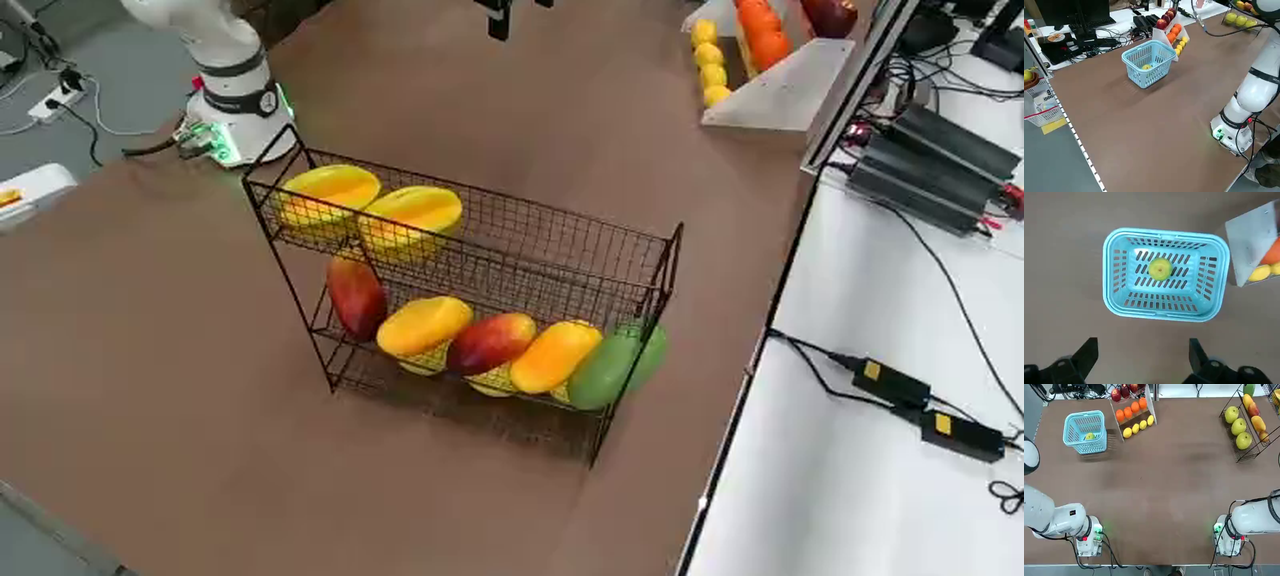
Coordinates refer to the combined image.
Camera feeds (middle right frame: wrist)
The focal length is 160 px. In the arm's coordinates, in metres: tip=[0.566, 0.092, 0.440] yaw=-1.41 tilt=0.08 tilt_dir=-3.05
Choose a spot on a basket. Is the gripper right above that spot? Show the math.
Basket: pixel (1163, 315)
Where the gripper would land: (1152, 280)
Gap right in the image ≈ 0.032 m
Gap up in the image ≈ -0.076 m
Image right, in the arm's axes = (cos(yaw), sin(yaw)) = (cos(-1.41), sin(-1.41)) = (0.160, -0.987)
Image up, in the arm's axes = (-sin(yaw), cos(yaw)) = (0.987, 0.160)
Move = gap right × image right + gap up × image up = 0.032 × (0.160, -0.987) + (-0.076) × (0.987, 0.160) = (-0.070, -0.044) m
New position = tip + move = (0.566, 0.092) + (-0.070, -0.044) = (0.496, 0.048) m
Length of the move = √((-0.070)² + (-0.044)²) = 0.083 m
Lined up (within 0.02 m)? 0.083 ≥ 0.02, so no
